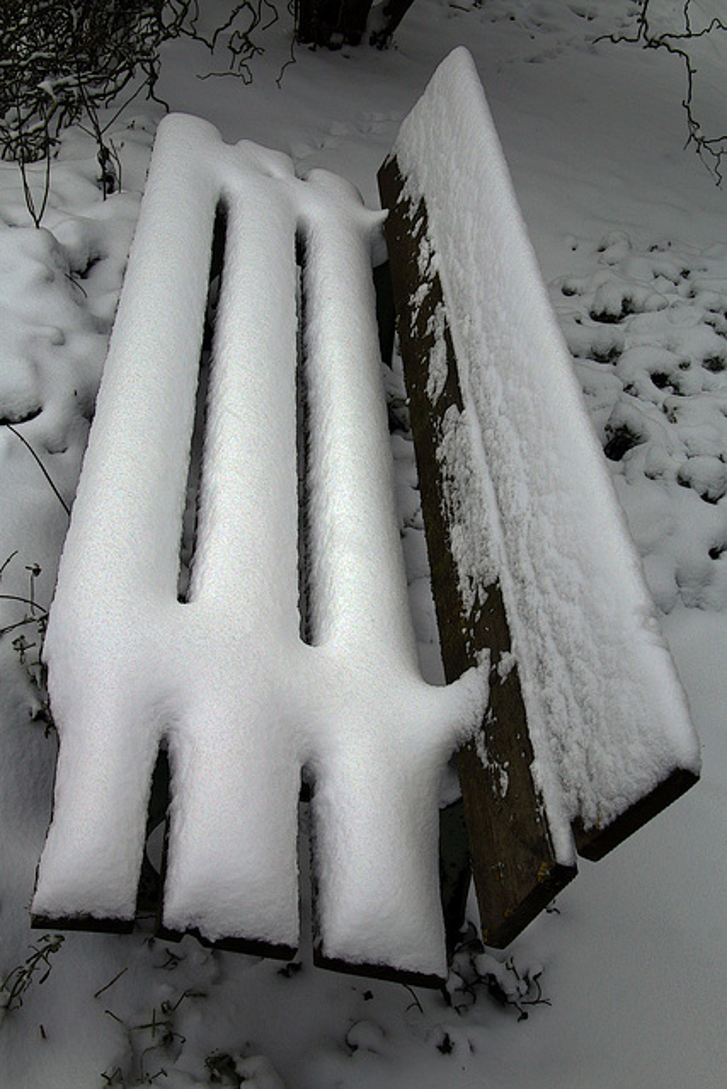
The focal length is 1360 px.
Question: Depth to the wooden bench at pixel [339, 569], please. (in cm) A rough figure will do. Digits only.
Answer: 216

